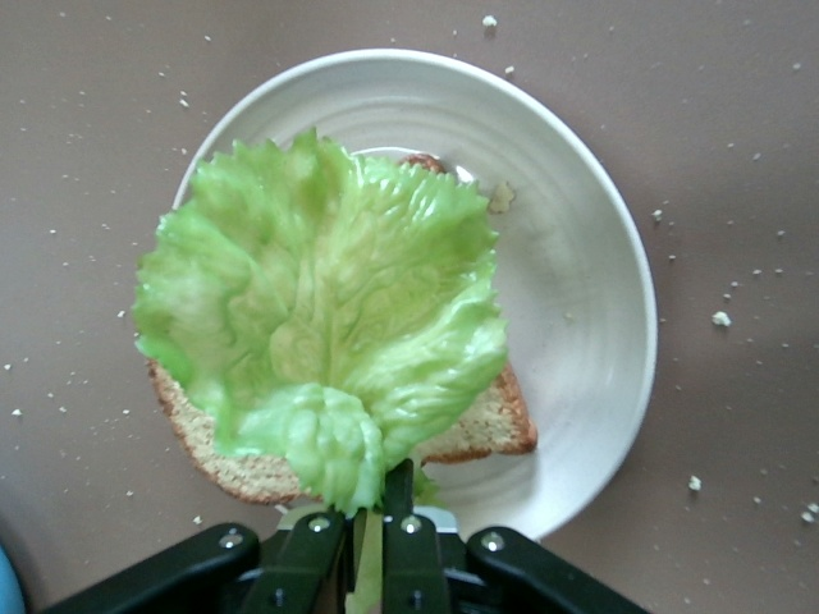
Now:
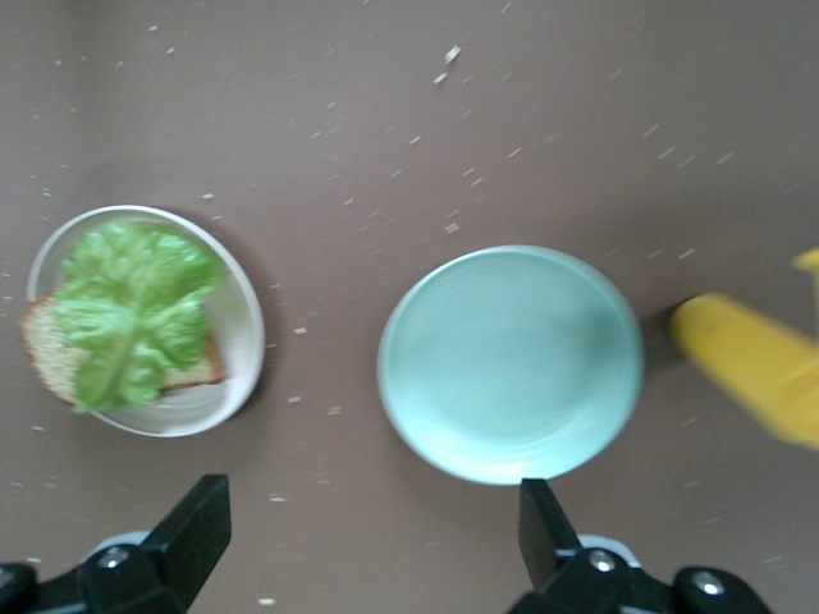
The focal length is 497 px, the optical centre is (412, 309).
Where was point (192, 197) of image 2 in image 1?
[453, 38]
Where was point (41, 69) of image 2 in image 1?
out of view
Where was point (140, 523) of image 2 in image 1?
out of view
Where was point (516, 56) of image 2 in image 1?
out of view
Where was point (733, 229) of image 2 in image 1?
out of view
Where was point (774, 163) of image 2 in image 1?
out of view
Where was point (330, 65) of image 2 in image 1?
out of view
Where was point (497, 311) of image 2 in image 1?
out of view
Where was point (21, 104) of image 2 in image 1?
out of view
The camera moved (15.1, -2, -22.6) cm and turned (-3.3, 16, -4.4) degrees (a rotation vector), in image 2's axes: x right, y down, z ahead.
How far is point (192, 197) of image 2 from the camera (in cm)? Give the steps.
In image 1: (453, 38)
Lens distortion: small
With the camera's turn undone = (453, 38) rotated by (3.3, -16, 4.4) degrees = (335, -5)
Parallax in y = -5 − 197 = -202 px
Pixels from centre = -5 − 309 = -314 px
Depth = (focal length × move down − pixels from centre × move ahead) / parallax = (497 × (-2) − (-314) × (-22.6)) / (-202) = (-994 − 7096.4) / (-202) = -8090.4 / (-202) = 40.1 cm
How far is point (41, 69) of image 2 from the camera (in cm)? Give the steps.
In image 1: out of view, so can't triangulate
Estimated depth ≈ 38.1 cm
